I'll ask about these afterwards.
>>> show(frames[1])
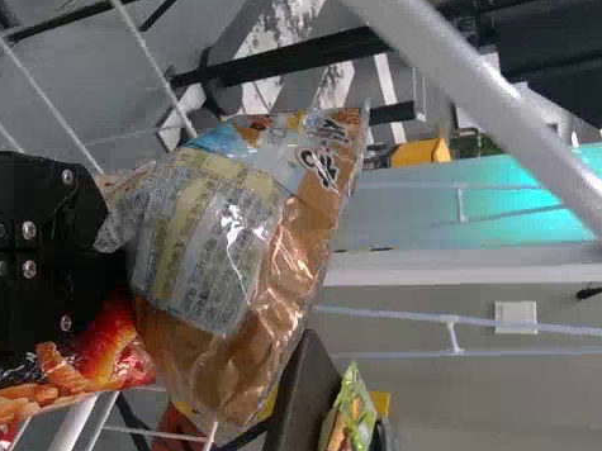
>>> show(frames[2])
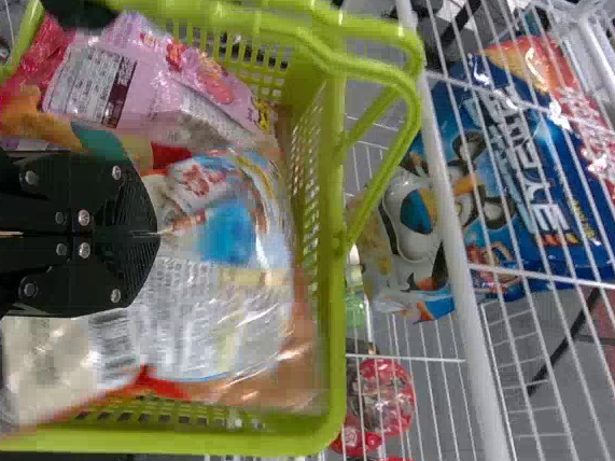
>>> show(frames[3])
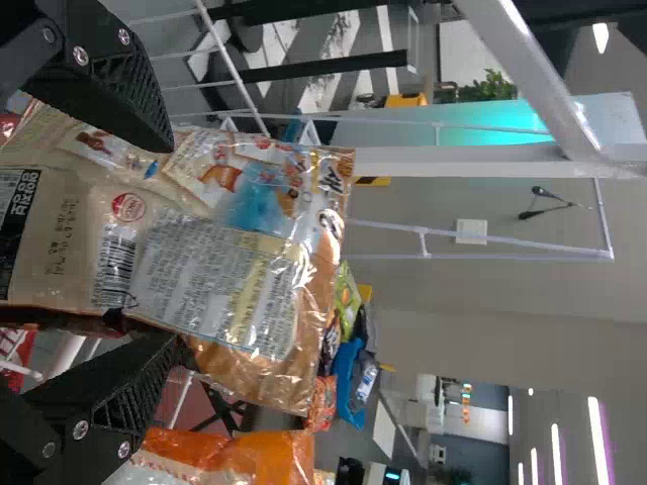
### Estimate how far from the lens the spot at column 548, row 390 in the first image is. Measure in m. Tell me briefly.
Roughly 1.37 m.

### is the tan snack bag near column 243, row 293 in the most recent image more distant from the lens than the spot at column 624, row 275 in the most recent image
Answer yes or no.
No.

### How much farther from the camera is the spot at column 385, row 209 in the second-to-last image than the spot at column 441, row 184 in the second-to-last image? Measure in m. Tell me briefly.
It's 0.25 m deeper.

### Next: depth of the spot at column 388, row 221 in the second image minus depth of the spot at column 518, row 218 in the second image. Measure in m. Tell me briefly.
It's 0.12 m farther away.

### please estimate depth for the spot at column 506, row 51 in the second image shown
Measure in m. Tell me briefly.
That's 0.46 m.

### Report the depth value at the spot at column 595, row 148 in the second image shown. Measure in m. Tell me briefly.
About 0.41 m.

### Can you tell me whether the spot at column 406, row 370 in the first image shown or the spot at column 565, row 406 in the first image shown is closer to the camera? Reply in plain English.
the spot at column 565, row 406 in the first image shown

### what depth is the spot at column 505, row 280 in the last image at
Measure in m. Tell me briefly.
About 1.44 m from the camera.

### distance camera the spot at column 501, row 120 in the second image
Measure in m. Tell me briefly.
0.43 m, roughly.

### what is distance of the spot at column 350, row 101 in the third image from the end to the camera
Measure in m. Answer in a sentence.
The camera is 4.50 m from the spot at column 350, row 101 in the third image from the end.

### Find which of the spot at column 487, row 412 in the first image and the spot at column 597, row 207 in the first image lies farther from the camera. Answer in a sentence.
The spot at column 487, row 412 in the first image is farther.

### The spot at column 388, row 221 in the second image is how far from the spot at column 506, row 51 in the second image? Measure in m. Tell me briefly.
It's about 0.22 m.

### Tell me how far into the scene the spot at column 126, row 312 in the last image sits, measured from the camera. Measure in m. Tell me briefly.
Looks like 0.18 m.

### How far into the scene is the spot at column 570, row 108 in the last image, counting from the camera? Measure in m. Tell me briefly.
0.21 m.

